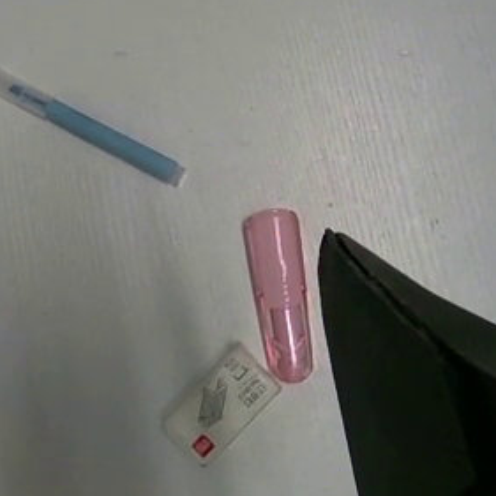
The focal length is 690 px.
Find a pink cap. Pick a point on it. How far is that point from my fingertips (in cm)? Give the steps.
Where the fingertips would meet: at (152, 247), depth ≈ 14.9 cm
Pink cap: at (274, 248), depth ≈ 34.5 cm
Ahead = object depth - fingertip depth = 34.5 - 14.9 = 19.6 cm
Right of the fingertips ≈ 5.2 cm
Down from the fingertips ≈ 2.2 cm
Total distance = √(ahead² + right² + down²) = √(19.6² + 5.2² + 2.2²) = 20.4 cm
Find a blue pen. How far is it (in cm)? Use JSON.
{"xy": [2, 85], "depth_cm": 38.1}
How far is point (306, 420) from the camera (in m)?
0.344
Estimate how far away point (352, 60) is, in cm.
36.7
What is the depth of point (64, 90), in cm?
38.0
